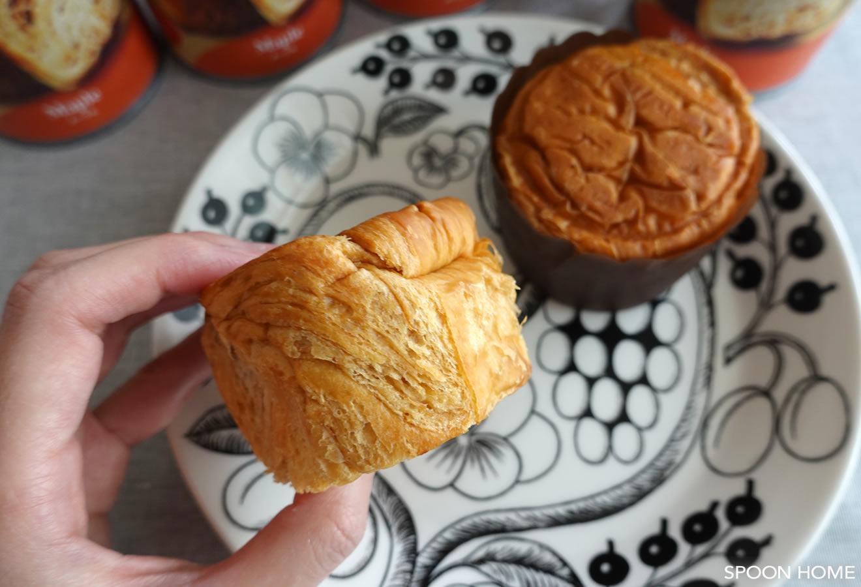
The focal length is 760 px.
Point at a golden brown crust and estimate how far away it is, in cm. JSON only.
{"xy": [366, 344], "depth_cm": 14.9}
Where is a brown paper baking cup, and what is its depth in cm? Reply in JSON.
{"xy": [562, 253], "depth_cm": 21.0}
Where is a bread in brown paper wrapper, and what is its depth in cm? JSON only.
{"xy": [620, 165], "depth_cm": 20.8}
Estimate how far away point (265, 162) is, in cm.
24.4
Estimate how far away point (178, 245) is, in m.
0.19
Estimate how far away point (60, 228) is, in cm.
26.3
